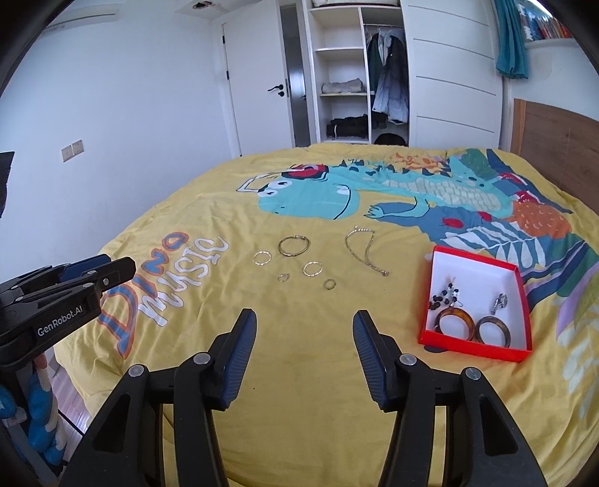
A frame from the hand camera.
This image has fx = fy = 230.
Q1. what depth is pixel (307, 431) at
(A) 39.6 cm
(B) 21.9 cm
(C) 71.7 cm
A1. (B)

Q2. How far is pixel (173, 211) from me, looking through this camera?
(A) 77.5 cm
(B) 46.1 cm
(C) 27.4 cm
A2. (A)

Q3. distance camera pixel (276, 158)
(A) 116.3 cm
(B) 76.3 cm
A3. (A)

